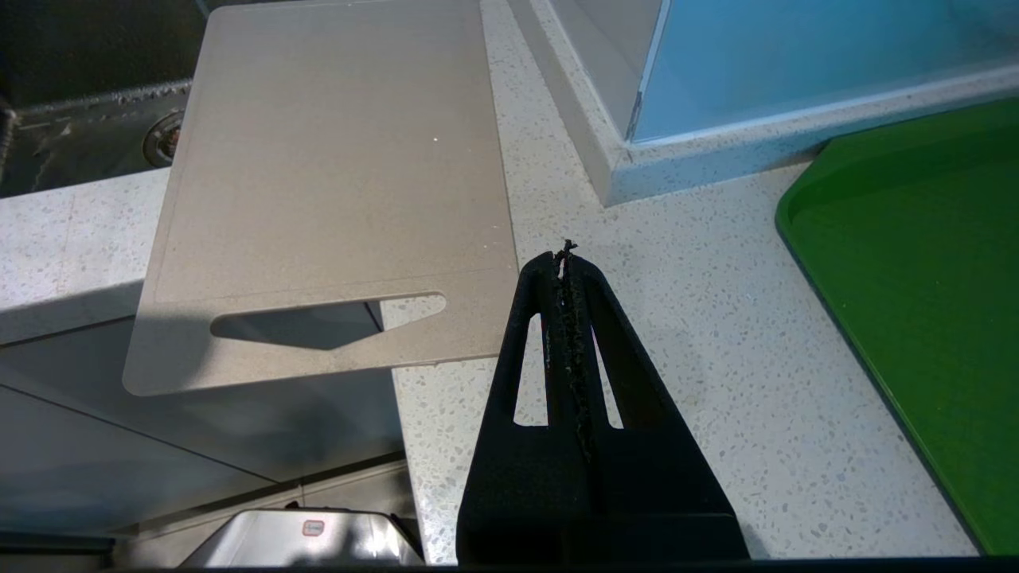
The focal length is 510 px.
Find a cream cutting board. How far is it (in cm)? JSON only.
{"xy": [333, 158], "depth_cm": 40.0}
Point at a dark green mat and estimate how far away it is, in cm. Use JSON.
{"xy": [916, 262], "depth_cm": 36.5}
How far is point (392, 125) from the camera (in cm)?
41.6
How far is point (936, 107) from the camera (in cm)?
38.8
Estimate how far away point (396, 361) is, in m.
0.323
